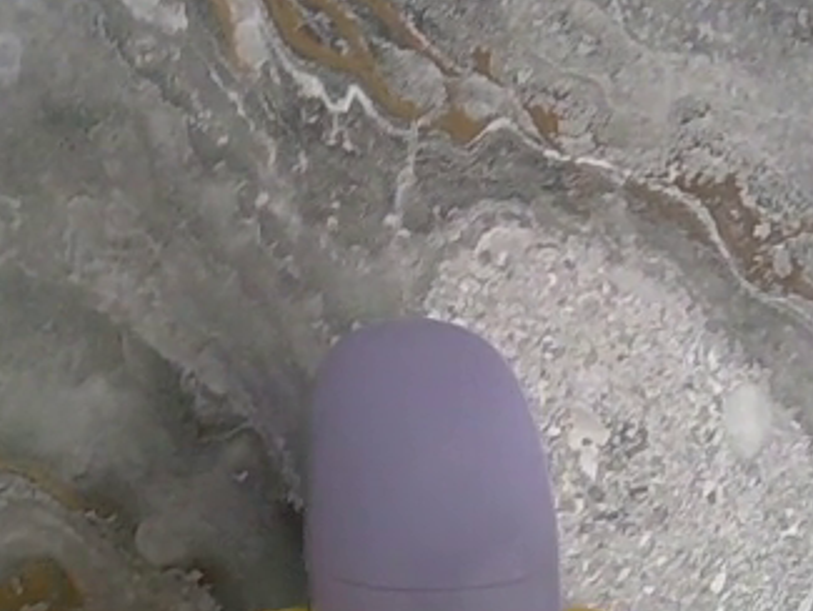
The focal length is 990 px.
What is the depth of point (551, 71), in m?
0.145
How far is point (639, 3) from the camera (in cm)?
15.6
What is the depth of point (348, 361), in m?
0.086
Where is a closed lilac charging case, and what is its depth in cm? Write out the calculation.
Position in the image: (434, 537)
Edge pixels: (312, 606), (558, 579)
Span in the image = sqrt((558 - 312)^2 + (606 - 579)^2) = 247 px
Real span ≈ 1.9 cm
Depth = focal length * real span / span in the image = 990 * 1.9 / 247 = 7.6 cm
